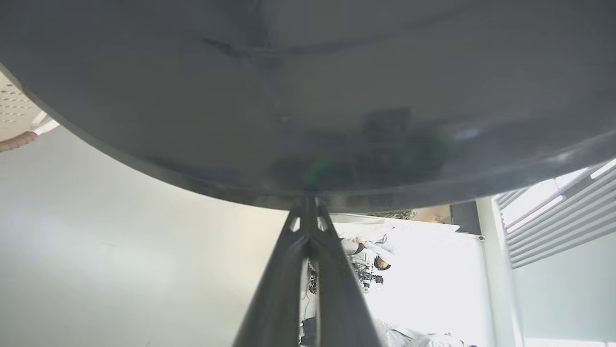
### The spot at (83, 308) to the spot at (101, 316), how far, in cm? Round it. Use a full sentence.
Going straight from the spot at (83, 308) to the spot at (101, 316) covers 4 centimeters.

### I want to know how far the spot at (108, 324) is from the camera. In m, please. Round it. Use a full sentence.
From the lens, the spot at (108, 324) is about 0.43 meters away.

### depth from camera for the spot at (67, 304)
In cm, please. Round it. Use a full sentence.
The distance between the lens and the spot at (67, 304) is 37 centimeters.

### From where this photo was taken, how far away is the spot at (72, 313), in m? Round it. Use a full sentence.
From where the picture was taken, the spot at (72, 313) is about 0.37 meters away.

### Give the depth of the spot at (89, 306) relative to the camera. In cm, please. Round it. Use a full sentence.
The distance between the lens and the spot at (89, 306) is 41 centimeters.

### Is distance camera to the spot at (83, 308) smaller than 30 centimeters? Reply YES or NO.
NO

